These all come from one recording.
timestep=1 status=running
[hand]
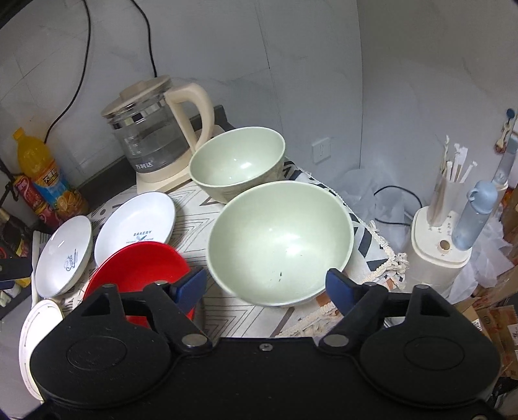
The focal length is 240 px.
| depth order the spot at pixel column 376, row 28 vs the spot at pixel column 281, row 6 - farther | the spot at pixel column 376, row 28 |
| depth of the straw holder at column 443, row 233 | 52.6 cm |
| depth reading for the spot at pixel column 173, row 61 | 45.0 cm |
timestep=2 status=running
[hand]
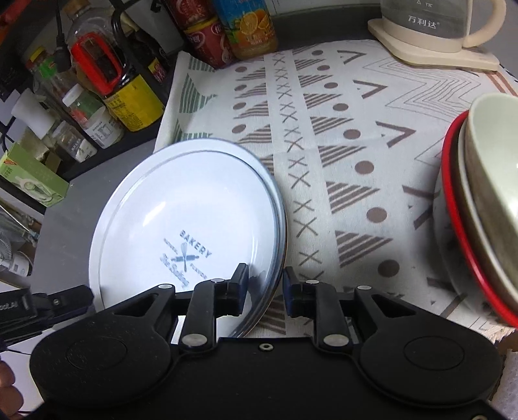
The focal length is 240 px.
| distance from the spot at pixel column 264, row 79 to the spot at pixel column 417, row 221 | 26.9 cm |
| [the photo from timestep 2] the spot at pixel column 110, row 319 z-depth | 5.8 cm |
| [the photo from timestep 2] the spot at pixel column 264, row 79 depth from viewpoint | 30.6 cm |
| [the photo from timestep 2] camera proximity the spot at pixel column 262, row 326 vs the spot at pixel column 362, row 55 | the spot at pixel column 262, row 326 |
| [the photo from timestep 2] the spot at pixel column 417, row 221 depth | 17.2 cm |
